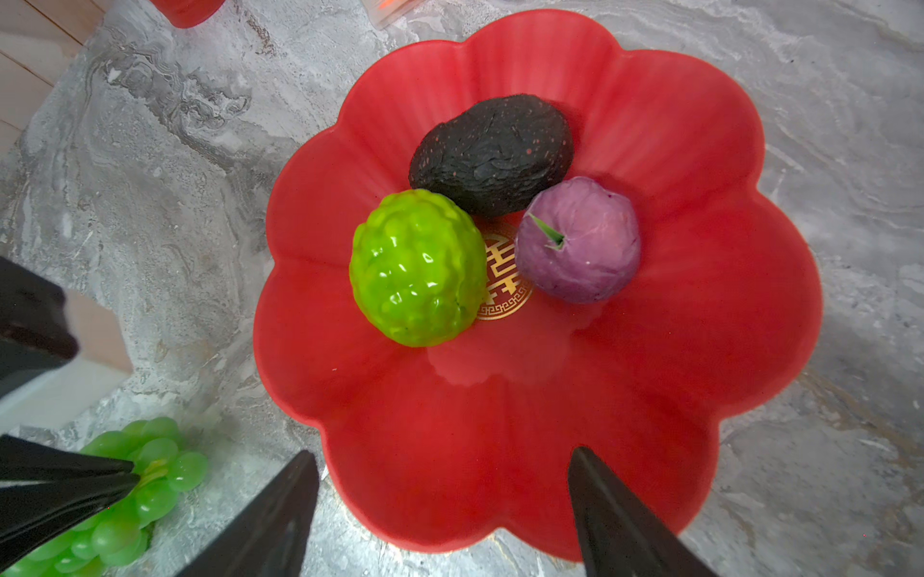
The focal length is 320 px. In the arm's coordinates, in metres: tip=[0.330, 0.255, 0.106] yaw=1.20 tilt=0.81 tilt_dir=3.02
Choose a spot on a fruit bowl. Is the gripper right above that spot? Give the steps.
Fruit bowl: at (499, 450)
Spot straight below the gripper: (481, 442)
Error right in the image ≈ 0.010 m
Error up in the image ≈ -0.003 m
Image right, in the arm's axes = (cos(yaw), sin(yaw)) = (cos(1.20), sin(1.20)) = (0.362, 0.932)
Image up, in the arm's axes = (-sin(yaw), cos(yaw)) = (-0.932, 0.362)
Move = error right × image right + error up × image up = 0.010 × (0.362, 0.932) + (-0.003) × (-0.932, 0.362) = (0.006, 0.008) m
Goal = tip + move = (0.330, 0.255) + (0.006, 0.008) = (0.336, 0.263) m
Distance to move = √(0.006² + 0.008²) = 0.010 m
Lined up (within 0.02 m)? 0.010 < 0.02, so yes
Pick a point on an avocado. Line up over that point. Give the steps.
Avocado: at (493, 149)
Spot straight below the gripper: (481, 442)
Error right in the image ≈ 0.015 m
Error up in the image ≈ 0.132 m
Image right, in the arm's axes = (cos(yaw), sin(yaw)) = (cos(1.20), sin(1.20)) = (0.362, 0.932)
Image up, in the arm's axes = (-sin(yaw), cos(yaw)) = (-0.932, 0.362)
Move = error right × image right + error up × image up = 0.015 × (0.362, 0.932) + 0.132 × (-0.932, 0.362) = (-0.118, 0.062) m
Goal = tip + move = (0.330, 0.255) + (-0.118, 0.062) = (0.212, 0.317) m
Distance to move = √((-0.118)² + 0.062²) = 0.133 m
Lined up before the move (within 0.02 m)? 0.133 ≥ 0.02, so no
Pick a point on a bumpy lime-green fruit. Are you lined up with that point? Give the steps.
Bumpy lime-green fruit: at (418, 267)
Spot straight below the gripper: (481, 442)
Error right in the image ≈ -0.018 m
Error up in the image ≈ 0.069 m
Image right, in the arm's axes = (cos(yaw), sin(yaw)) = (cos(1.20), sin(1.20)) = (0.362, 0.932)
Image up, in the arm's axes = (-sin(yaw), cos(yaw)) = (-0.932, 0.362)
Move = error right × image right + error up × image up = -0.018 × (0.362, 0.932) + 0.069 × (-0.932, 0.362) = (-0.071, 0.008) m
Goal = tip + move = (0.330, 0.255) + (-0.071, 0.008) = (0.259, 0.263) m
Distance to move = √((-0.071)² + 0.008²) = 0.071 m
Lined up (within 0.02 m)? 0.071 ≥ 0.02, so no
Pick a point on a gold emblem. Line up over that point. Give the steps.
Gold emblem: at (502, 280)
Spot straight below the gripper: (481, 442)
Error right in the image ≈ 0.012 m
Error up in the image ≈ 0.084 m
Image right, in the arm's axes = (cos(yaw), sin(yaw)) = (cos(1.20), sin(1.20)) = (0.362, 0.932)
Image up, in the arm's axes = (-sin(yaw), cos(yaw)) = (-0.932, 0.362)
Move = error right × image right + error up × image up = 0.012 × (0.362, 0.932) + 0.084 × (-0.932, 0.362) = (-0.074, 0.042) m
Goal = tip + move = (0.330, 0.255) + (-0.074, 0.042) = (0.256, 0.297) m
Distance to move = √((-0.074)² + 0.042²) = 0.085 m
Lined up before the move (within 0.02 m)? 0.085 ≥ 0.02, so no
